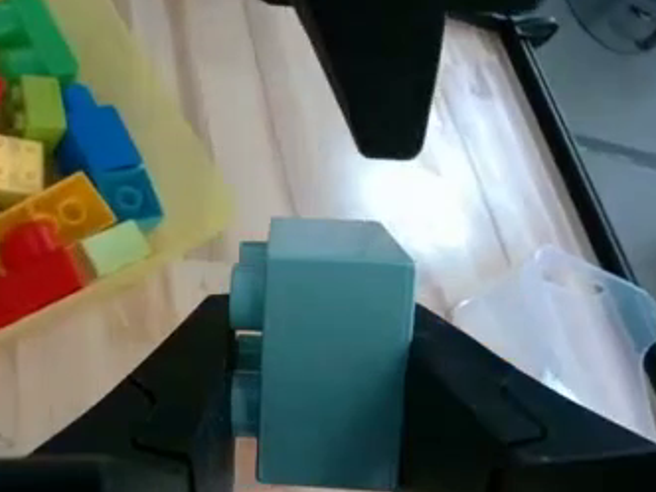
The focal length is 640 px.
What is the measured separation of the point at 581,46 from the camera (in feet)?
11.044

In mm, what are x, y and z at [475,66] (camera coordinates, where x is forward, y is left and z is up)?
(672, -148, 183)

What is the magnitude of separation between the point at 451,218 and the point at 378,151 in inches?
16.84

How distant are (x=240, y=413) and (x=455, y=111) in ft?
1.835

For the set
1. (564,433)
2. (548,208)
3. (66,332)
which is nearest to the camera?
(564,433)

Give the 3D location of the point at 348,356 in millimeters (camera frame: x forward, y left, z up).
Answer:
(86, -2, -14)

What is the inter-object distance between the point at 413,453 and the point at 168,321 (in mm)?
281

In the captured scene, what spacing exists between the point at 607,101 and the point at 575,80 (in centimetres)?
21.1

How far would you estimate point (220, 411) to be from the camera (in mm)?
76

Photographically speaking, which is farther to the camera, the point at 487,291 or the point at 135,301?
the point at 487,291

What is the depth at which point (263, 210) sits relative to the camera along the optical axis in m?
0.421

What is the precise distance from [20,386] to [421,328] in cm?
25.4

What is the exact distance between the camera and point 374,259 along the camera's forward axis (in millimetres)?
85

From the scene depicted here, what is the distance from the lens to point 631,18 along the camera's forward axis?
3719 millimetres

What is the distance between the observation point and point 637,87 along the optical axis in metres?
3.527

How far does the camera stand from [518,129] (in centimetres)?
66.7

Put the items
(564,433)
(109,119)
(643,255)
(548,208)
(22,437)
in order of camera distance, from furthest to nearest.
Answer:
(643,255) → (548,208) → (109,119) → (22,437) → (564,433)

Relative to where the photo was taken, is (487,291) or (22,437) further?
(487,291)

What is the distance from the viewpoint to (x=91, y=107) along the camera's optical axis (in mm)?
333

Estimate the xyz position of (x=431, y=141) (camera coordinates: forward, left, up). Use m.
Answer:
(0.569, -0.088, 0.091)

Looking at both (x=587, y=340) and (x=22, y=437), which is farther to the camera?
(x=587, y=340)

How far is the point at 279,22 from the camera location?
51.5 centimetres
